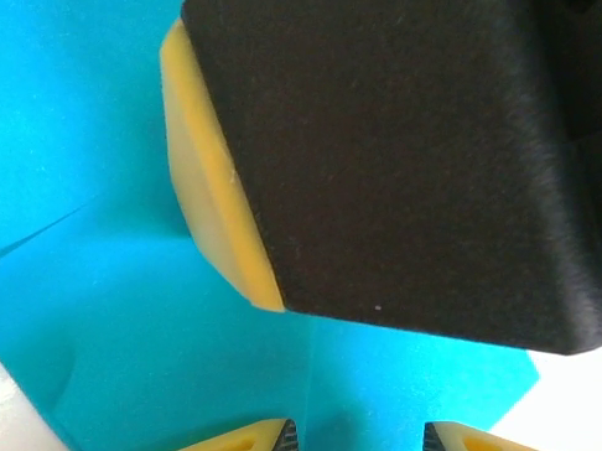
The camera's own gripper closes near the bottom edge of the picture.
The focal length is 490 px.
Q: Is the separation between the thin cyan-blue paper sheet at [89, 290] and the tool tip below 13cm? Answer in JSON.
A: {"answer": true}
